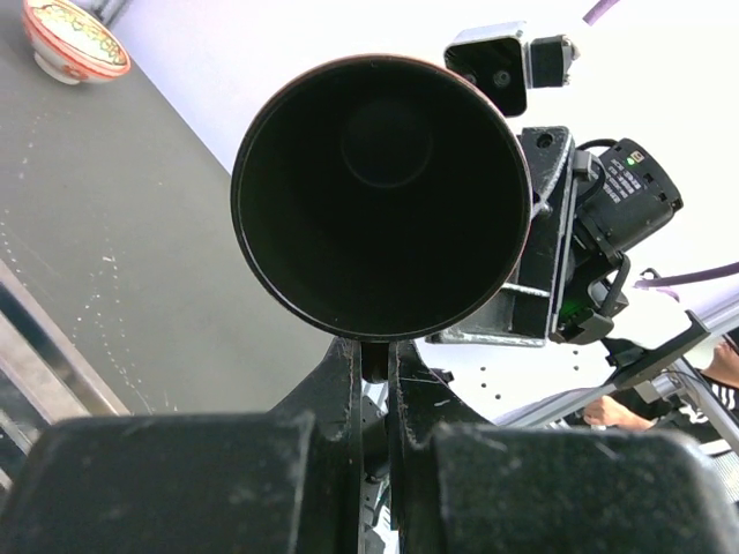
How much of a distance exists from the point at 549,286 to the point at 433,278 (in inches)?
4.25

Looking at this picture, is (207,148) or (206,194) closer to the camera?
(206,194)

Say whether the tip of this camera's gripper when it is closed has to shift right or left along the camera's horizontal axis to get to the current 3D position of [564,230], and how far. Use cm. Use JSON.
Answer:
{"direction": "right", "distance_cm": 8.9}

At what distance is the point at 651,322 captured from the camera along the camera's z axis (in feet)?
1.471

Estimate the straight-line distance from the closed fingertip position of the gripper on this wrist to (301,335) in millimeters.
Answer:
498

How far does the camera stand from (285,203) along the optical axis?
118mm

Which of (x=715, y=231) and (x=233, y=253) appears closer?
(x=233, y=253)

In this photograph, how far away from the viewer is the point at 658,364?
0.494 meters

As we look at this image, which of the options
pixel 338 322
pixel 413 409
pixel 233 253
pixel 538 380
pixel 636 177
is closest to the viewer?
pixel 413 409

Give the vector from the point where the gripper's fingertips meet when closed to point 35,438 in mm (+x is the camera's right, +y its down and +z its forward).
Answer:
(-232, 90, 154)

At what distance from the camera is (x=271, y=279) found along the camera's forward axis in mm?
104

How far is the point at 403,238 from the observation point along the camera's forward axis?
0.137 m

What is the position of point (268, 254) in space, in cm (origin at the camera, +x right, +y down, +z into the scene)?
(-2.6, -0.6, 10.8)

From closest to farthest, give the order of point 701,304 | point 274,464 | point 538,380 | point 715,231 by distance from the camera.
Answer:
point 274,464 < point 538,380 < point 715,231 < point 701,304

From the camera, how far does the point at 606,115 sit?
0.649 metres

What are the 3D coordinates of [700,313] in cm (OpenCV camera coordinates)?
(53.3, 5.8, 73.2)

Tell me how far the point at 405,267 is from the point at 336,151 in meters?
0.043

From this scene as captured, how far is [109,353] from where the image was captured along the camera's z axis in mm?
384

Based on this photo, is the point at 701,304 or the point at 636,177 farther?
the point at 701,304

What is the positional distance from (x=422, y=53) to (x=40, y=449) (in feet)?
2.428

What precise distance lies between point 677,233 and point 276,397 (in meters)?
0.634

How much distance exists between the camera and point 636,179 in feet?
0.860

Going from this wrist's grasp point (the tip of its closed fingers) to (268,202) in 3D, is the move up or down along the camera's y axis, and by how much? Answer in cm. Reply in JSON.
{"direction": "up", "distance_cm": 3.8}

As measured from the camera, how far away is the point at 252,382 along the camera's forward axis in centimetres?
50.0

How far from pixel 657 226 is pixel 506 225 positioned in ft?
0.725

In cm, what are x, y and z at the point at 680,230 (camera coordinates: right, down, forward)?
(46.6, -7.3, 68.2)

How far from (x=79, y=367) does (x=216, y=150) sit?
0.509m
